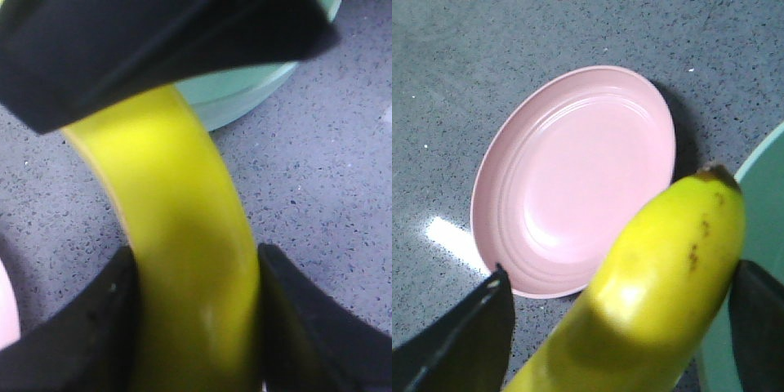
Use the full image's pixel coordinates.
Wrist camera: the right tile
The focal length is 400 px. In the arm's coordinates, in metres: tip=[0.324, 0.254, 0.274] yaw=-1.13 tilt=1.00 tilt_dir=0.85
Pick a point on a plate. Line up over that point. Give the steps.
Plate: at (585, 172)
Going straight down, the gripper lands at: (613, 296)
Error right in the picture ≈ -0.109 m
Error up in the picture ≈ 0.152 m
Picture right, in the arm's axes = (cos(yaw), sin(yaw)) = (cos(-1.13), sin(-1.13)) = (0.427, -0.904)
Picture up, in the arm's axes = (-sin(yaw), cos(yaw)) = (0.904, 0.427)
Move = error right × picture right + error up × picture up = -0.109 × (0.427, -0.904) + 0.152 × (0.904, 0.427) = (0.091, 0.163) m
New position = tip + move = (0.324, 0.254) + (0.091, 0.163) = (0.415, 0.417) m
Length of the move = √(0.091² + 0.163²) = 0.187 m
Lined up before the move (within 0.02 m)? 0.187 ≥ 0.02, so no
